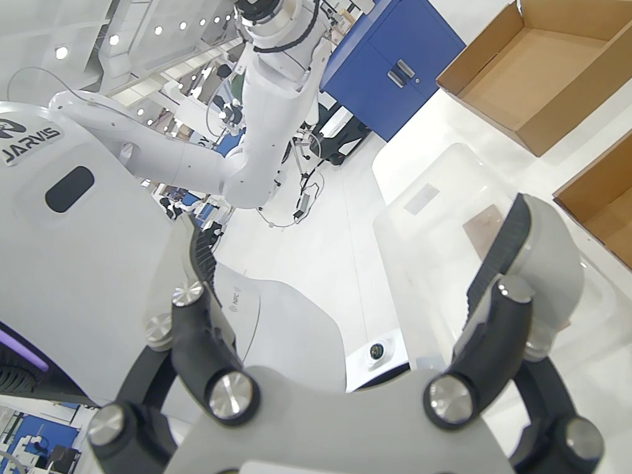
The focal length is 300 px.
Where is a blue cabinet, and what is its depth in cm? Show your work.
Location: (390, 49)
Opposite edges: (351, 112), (434, 8)
Size in the image = sqrt((434 - 351)^2 + (112 - 8)^2) = 133 px
Actual size: about 63.7 cm
Distance from the camera = focal length * actual size / size in the image = 300 * 63.7 / 133 = 143.7 cm
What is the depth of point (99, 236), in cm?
28.9
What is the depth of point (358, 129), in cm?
267.1
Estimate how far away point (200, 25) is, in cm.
586.5
